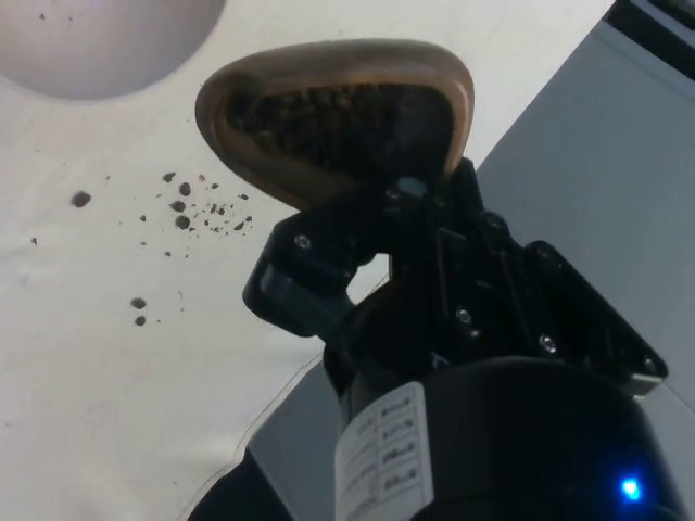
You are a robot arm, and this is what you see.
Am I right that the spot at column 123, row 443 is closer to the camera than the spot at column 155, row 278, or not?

nope

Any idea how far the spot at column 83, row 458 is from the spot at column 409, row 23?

0.47 m

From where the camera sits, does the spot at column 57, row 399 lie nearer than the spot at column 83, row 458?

yep

